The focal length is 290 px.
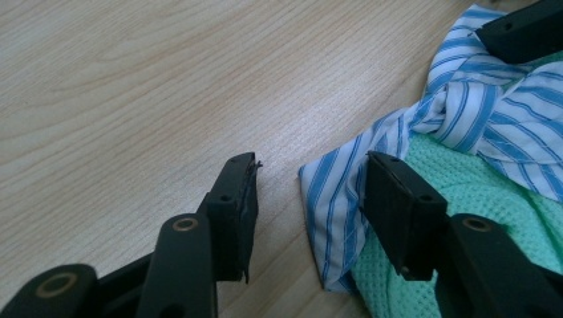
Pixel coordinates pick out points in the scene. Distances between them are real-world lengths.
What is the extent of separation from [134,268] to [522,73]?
0.157 meters

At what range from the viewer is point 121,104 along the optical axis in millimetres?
120

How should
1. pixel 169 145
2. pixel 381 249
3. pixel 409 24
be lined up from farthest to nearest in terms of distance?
1. pixel 409 24
2. pixel 169 145
3. pixel 381 249

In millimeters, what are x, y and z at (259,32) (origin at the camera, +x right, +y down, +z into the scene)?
(-10, -58, 132)

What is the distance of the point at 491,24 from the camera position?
0.116m

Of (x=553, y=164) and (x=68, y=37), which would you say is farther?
(x=68, y=37)

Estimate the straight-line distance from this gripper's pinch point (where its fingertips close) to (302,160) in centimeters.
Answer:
0.8

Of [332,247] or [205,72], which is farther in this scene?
[205,72]

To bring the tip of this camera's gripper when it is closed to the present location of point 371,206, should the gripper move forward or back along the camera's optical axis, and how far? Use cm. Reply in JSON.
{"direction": "back", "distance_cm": 2.8}

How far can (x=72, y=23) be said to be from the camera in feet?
0.421

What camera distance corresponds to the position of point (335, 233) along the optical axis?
0.331ft

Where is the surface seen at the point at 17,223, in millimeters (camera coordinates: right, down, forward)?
(-98, 24, 106)

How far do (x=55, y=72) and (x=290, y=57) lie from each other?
10.1 centimetres

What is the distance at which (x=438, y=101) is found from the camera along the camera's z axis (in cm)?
10.2

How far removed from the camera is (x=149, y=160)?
115 mm

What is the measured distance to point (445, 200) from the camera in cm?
6.4

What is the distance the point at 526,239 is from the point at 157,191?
137 mm

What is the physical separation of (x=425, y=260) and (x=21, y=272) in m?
0.132

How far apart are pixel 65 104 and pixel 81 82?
0.011 m

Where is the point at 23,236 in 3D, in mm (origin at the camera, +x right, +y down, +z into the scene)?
(-95, 28, 105)

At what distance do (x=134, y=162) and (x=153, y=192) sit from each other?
0.015 m

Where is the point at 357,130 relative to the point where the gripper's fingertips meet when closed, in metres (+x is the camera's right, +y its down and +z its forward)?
(0.023, -0.020, 0.008)

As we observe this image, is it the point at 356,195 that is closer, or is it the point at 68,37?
the point at 356,195

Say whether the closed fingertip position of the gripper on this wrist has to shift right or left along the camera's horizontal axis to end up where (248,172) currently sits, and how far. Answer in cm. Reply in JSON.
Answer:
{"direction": "left", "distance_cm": 1.9}

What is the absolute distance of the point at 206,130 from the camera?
119 millimetres

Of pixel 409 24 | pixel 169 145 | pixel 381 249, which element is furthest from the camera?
pixel 409 24

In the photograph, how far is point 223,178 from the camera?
0.266 feet
